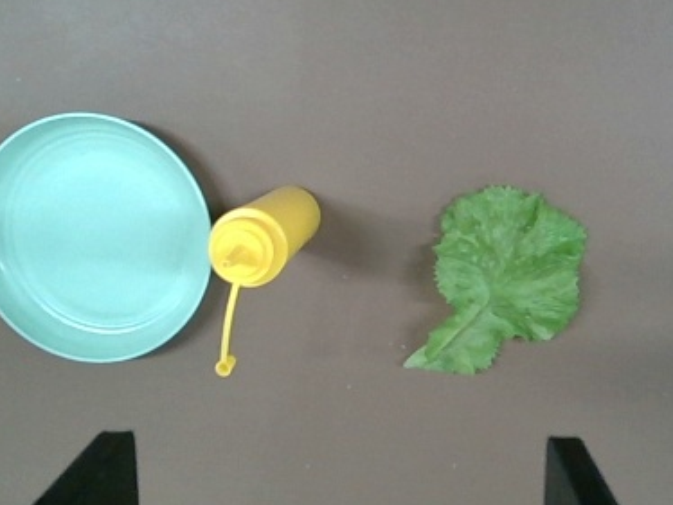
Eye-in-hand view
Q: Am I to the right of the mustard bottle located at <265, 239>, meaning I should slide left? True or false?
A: True.
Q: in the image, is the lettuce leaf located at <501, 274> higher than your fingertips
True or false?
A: True.
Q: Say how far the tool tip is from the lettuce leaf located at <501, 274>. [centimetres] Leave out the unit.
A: 37.9
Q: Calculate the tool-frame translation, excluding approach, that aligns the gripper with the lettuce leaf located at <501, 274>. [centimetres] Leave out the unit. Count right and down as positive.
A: 9.7, 4.0
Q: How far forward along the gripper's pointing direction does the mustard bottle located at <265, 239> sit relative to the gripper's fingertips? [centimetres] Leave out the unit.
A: 24.0
